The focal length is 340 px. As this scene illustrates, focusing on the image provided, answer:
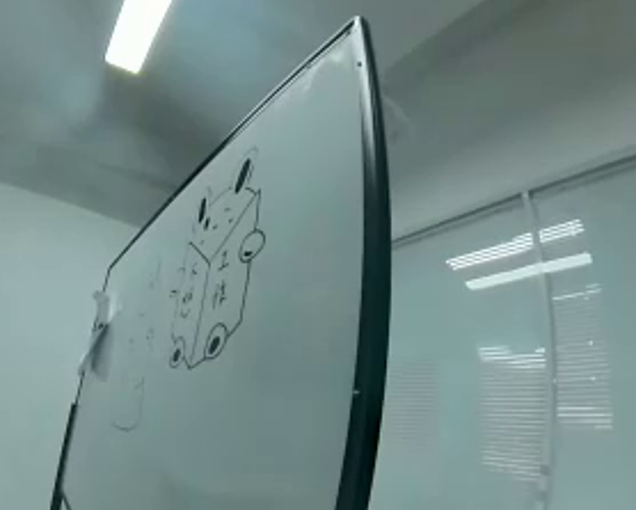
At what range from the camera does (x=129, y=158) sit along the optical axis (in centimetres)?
276.6

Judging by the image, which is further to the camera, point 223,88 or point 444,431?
point 223,88

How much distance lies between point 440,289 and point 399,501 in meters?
1.17

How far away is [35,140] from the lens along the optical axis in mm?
2228

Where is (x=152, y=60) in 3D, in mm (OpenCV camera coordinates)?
(-1089, -1527, 2372)

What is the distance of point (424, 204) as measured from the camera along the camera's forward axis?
2435 millimetres

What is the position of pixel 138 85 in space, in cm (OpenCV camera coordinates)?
(-129.3, -144.0, 253.1)

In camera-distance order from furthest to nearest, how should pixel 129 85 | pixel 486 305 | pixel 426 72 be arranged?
pixel 426 72 > pixel 129 85 > pixel 486 305

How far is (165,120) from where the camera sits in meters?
2.88

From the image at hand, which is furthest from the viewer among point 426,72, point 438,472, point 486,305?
point 426,72

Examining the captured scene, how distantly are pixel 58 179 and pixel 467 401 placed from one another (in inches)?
121.44

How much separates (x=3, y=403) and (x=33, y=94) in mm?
2497

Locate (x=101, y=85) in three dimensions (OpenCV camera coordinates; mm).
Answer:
(-1524, -1437, 2357)

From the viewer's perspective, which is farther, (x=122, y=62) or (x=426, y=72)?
(x=426, y=72)

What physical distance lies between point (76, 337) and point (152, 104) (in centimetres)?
203.4

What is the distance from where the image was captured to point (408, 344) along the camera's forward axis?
2.02 meters

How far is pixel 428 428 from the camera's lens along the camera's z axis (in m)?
1.71

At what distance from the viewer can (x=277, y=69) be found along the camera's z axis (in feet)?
8.62

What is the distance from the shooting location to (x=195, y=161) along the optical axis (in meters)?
3.24

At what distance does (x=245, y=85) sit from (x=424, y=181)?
1.47m

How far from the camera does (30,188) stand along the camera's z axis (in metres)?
2.06

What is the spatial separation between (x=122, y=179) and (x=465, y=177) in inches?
99.03

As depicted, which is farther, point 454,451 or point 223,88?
point 223,88
